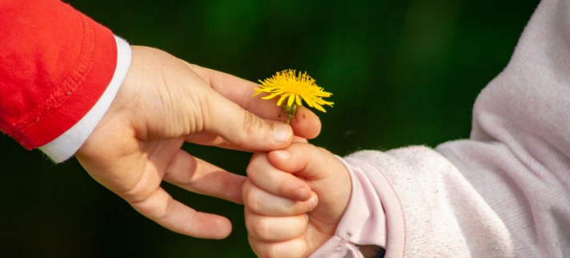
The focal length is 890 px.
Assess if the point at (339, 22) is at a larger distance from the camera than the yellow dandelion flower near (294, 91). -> yes
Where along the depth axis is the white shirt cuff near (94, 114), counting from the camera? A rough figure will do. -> 410 millimetres
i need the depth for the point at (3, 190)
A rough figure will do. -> 586 millimetres
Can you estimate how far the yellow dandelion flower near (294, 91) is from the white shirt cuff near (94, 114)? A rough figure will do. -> 94 millimetres
